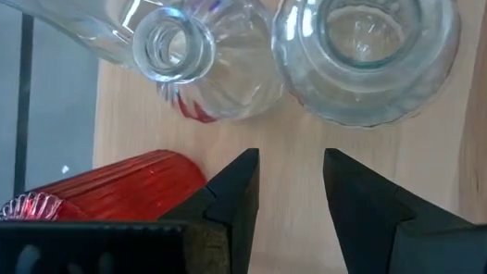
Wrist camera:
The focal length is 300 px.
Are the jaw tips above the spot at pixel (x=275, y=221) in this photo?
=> yes
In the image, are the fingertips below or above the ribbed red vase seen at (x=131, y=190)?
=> above
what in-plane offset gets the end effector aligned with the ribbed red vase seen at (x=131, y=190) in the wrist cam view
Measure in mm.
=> 74 to the left, 27 down
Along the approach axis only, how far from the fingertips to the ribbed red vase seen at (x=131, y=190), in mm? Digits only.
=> 21
